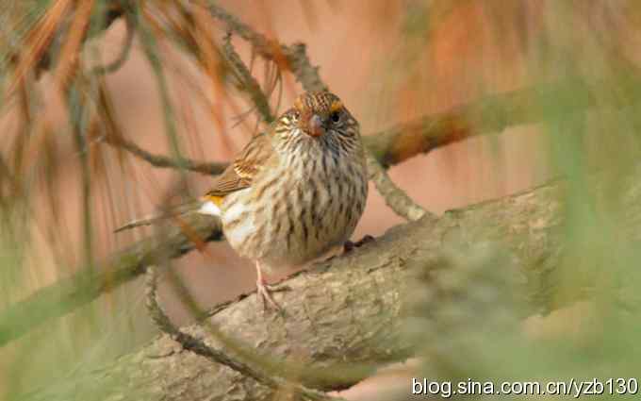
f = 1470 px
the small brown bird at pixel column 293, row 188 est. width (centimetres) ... 6.3
